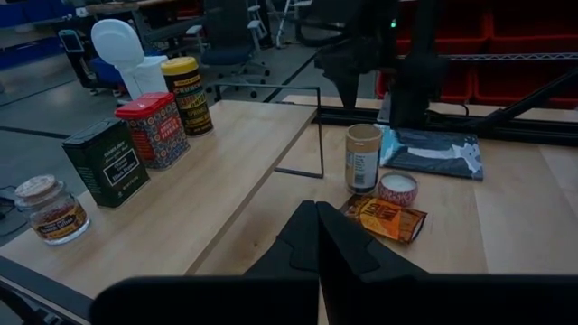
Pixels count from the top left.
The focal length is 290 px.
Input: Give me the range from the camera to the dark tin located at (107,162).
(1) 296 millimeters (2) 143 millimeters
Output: (1)
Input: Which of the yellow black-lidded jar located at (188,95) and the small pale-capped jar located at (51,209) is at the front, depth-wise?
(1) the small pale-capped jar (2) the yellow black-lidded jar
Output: (1)
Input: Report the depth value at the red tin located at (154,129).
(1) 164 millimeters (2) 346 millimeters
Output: (2)
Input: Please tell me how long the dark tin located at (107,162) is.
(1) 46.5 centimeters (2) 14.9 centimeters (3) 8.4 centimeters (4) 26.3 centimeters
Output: (3)
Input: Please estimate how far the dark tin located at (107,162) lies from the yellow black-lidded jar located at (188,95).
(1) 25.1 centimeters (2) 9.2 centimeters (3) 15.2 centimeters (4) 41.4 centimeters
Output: (3)
